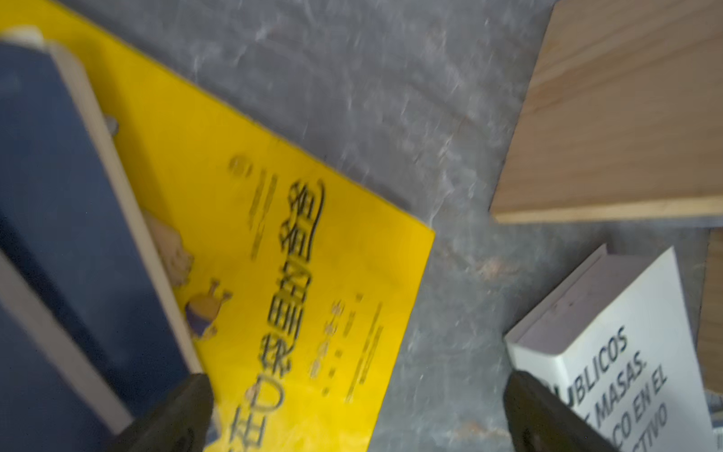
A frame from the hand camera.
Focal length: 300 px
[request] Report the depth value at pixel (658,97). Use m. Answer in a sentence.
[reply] From the lens, pixel (658,97) is about 0.161 meters away.
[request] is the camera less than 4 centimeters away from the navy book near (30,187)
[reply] no
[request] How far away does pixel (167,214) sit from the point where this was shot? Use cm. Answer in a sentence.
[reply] The distance from the camera to pixel (167,214) is 11.5 centimeters.
